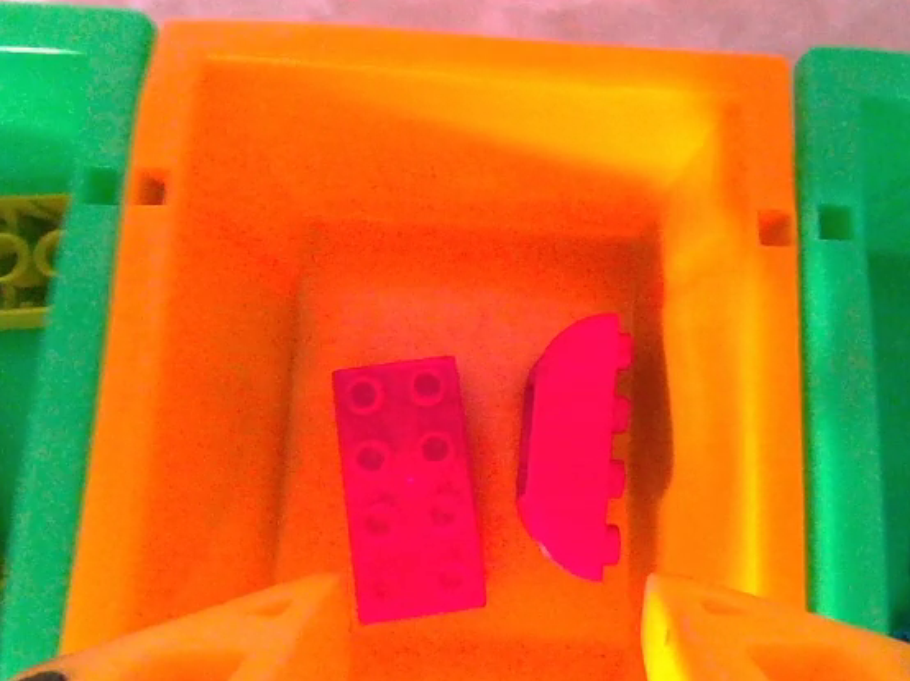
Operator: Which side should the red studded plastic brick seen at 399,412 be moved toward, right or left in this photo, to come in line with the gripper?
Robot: right
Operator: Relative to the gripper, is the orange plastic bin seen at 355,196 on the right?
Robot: no
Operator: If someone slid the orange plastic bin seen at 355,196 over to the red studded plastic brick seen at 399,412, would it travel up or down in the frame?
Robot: down
